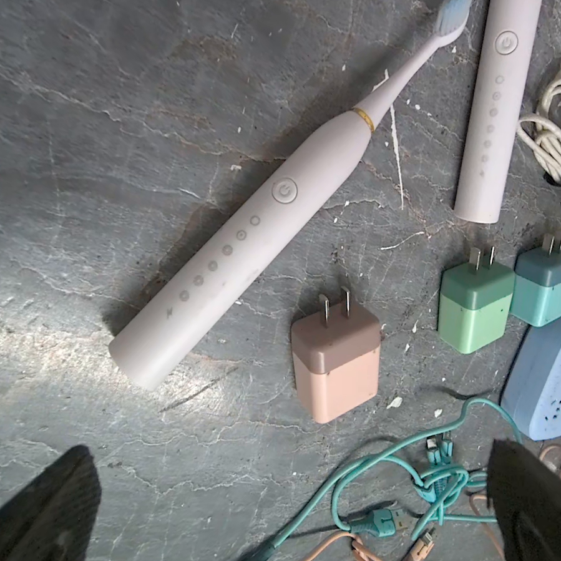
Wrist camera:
Along the camera's viewing axis, the white electric toothbrush at pixel 211,281 is 16.1 centimetres out.
The true width of the green adapter at pixel 478,286 is 4.4 centimetres.
The green adapter at pixel 478,286 sits 24.8 centimetres from the camera.
